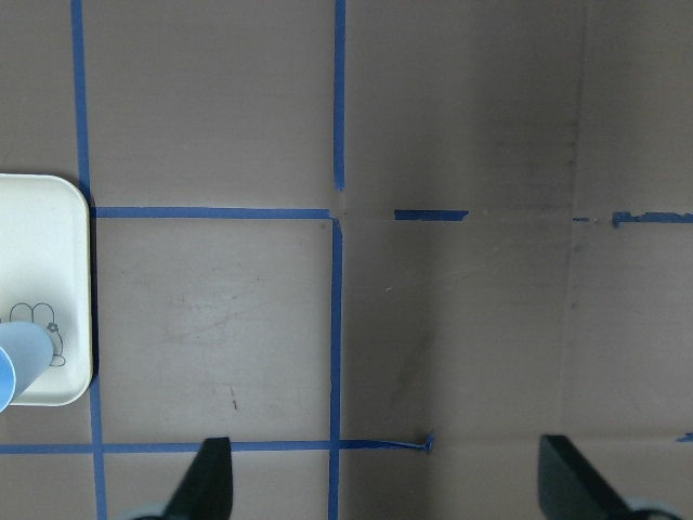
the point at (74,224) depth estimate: 472 millimetres.
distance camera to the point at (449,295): 508 millimetres.
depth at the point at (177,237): 484 millimetres.
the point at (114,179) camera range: 473 millimetres.
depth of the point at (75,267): 477 millimetres.
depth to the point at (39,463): 504 millimetres.
